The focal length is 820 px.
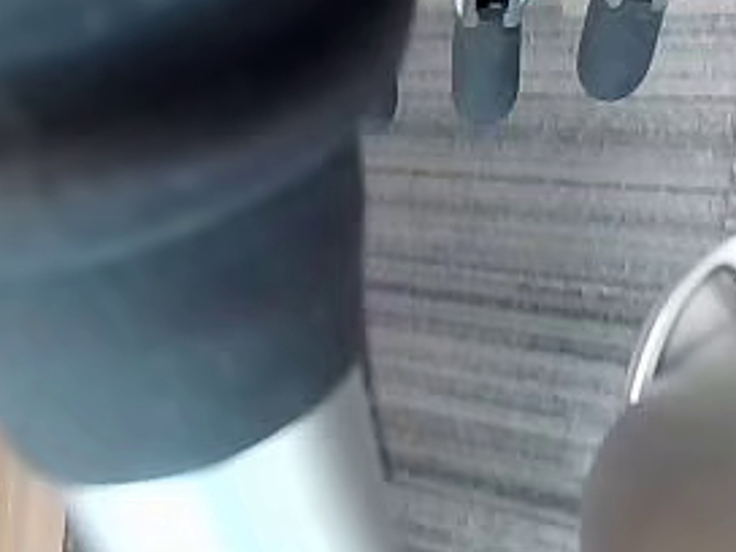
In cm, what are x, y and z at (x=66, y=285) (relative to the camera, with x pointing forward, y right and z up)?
(4.6, -1.7, -0.1)

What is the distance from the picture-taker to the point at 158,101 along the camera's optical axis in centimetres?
4.4

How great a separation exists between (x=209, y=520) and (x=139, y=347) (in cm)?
1.5

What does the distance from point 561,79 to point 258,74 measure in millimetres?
594

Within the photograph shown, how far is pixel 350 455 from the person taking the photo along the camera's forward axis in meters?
0.063

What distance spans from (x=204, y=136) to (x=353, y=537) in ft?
0.115

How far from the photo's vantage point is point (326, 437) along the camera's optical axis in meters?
0.060

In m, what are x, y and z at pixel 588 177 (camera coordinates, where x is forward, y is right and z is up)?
(0.598, 0.160, 0.072)

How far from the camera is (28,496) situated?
79.9cm

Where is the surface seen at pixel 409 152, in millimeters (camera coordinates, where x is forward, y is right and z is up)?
(660, 33, 99)

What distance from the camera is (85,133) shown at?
43 mm

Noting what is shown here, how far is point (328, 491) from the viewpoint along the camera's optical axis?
0.200 ft

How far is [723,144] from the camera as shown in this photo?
557 mm

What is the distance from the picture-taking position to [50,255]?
4.5cm

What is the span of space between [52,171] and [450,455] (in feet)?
2.050

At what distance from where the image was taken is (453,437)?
0.645 meters

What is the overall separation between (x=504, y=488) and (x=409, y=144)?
28.0 centimetres
